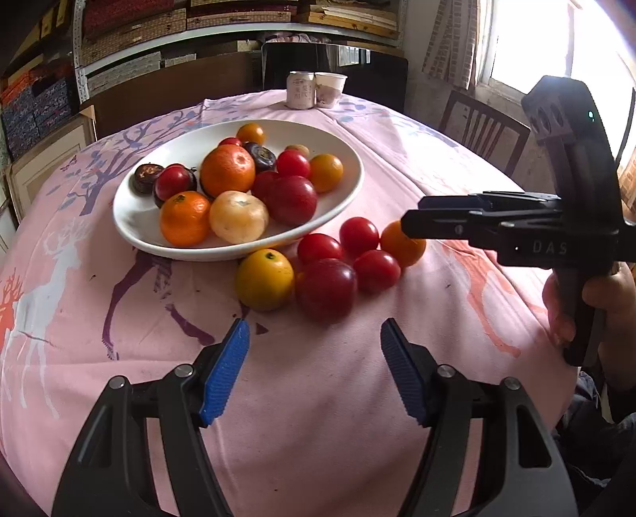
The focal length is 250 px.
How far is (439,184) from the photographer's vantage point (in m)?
0.28

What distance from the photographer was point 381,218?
0.746 feet

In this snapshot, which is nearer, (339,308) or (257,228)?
(339,308)

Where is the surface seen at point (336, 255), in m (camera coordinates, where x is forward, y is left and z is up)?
(0.164, -0.014, 0.005)

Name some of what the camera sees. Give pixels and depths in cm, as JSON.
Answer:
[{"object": "orange", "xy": [402, 243], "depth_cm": 16.3}, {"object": "white oval plate", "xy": [349, 191], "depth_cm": 19.8}, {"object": "paper cup", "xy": [329, 89], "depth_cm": 45.3}, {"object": "dark plum", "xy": [326, 288], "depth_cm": 13.2}, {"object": "drink can", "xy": [301, 89], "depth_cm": 44.0}]

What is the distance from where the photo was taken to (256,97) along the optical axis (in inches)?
21.25

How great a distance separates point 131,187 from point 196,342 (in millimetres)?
190

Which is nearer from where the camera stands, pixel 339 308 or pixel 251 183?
pixel 339 308

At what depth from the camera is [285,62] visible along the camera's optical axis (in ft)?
6.70

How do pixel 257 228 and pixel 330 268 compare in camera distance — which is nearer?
pixel 330 268

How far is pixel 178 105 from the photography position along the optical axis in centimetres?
86.7

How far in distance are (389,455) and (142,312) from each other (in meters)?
0.18

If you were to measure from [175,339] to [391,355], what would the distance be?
129 mm

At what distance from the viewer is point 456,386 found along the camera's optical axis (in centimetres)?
6.3

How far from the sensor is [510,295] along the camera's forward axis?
0.541ft

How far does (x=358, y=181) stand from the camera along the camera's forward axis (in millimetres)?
199

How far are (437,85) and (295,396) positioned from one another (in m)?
1.74

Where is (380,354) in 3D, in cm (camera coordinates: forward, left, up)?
(13.7, -4.0, -5.6)
